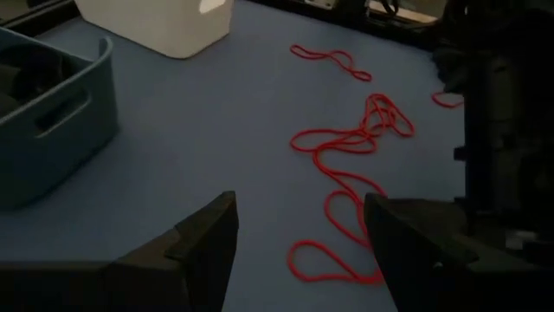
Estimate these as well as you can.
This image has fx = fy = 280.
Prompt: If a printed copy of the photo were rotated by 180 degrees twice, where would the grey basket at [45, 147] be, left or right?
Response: left

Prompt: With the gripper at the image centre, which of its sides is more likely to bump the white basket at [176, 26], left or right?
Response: left

